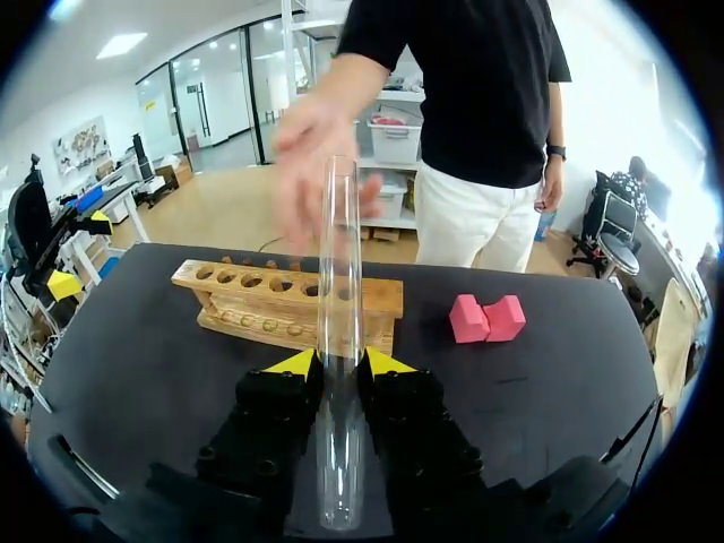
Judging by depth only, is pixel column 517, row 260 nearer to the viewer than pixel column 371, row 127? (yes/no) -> yes
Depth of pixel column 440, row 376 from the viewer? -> About 214 mm.
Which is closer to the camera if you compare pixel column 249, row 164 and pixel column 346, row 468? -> Pretty sure it's pixel column 346, row 468.
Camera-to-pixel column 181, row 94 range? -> 2578 mm or so.
